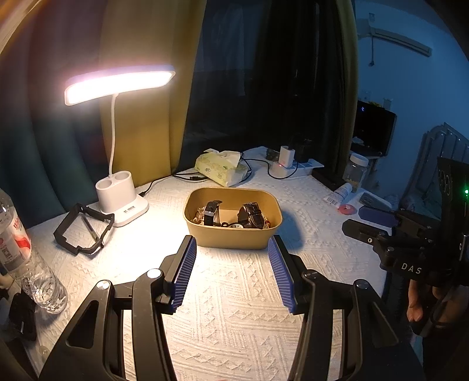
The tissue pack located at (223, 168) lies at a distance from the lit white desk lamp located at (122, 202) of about 10.0 in.
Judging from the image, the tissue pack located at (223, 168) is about 5.3 in long.
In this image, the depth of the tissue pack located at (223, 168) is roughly 17.4 in.
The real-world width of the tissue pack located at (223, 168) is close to 3.6 in.
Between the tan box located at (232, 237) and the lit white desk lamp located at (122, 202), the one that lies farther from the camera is the lit white desk lamp.
